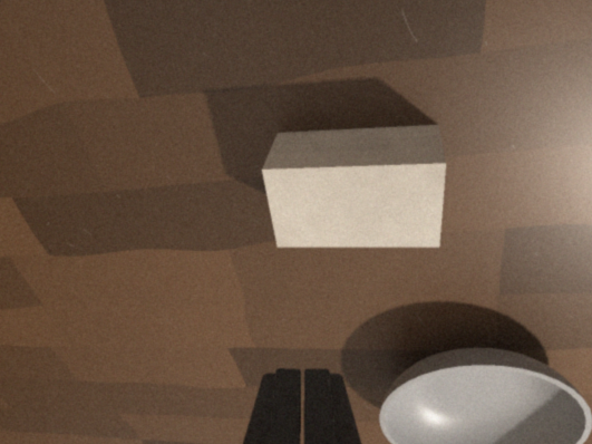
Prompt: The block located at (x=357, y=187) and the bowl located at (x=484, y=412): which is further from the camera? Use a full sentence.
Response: In this photo, of the block located at (x=357, y=187) and the bowl located at (x=484, y=412), the more distant one is the bowl.

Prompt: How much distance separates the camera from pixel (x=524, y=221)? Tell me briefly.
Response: The camera sees pixel (x=524, y=221) at a depth of 20.2 centimetres.

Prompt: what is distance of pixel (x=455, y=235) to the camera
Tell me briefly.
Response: From the lens, pixel (x=455, y=235) is about 21.2 centimetres away.

